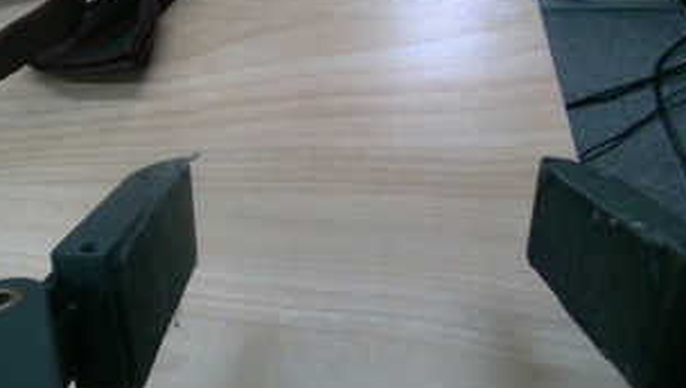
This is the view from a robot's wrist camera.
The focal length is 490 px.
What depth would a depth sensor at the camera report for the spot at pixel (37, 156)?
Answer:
about 0.162 meters
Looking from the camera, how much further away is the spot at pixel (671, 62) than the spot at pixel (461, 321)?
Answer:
about 1.021 meters
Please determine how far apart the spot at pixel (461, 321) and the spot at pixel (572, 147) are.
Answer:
about 0.066 meters
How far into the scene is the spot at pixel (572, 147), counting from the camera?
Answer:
about 0.149 meters
